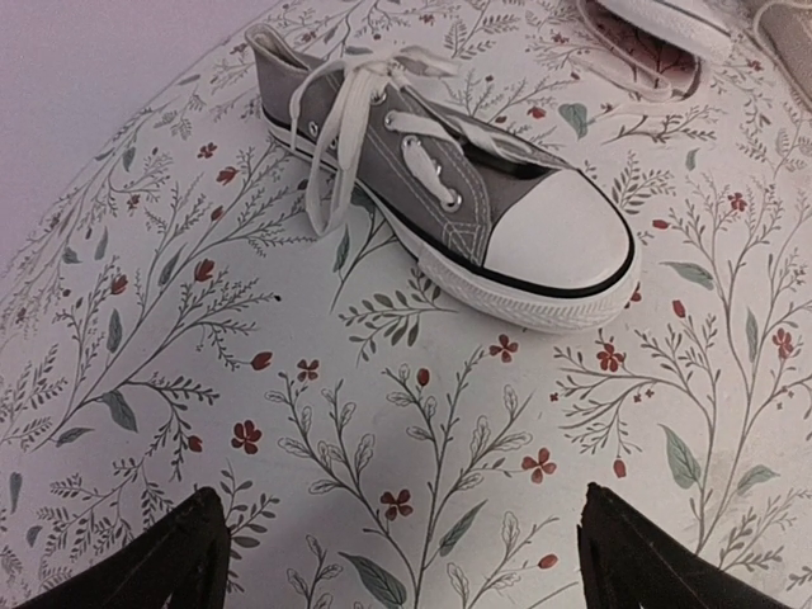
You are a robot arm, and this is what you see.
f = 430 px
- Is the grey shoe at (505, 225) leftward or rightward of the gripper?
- Pretty sure it's right.
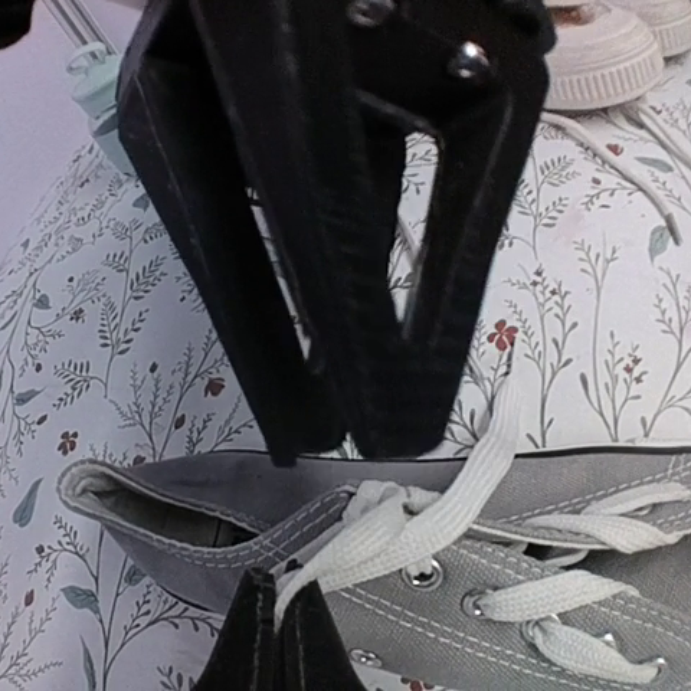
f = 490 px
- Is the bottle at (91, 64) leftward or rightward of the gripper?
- Pretty sure it's left.
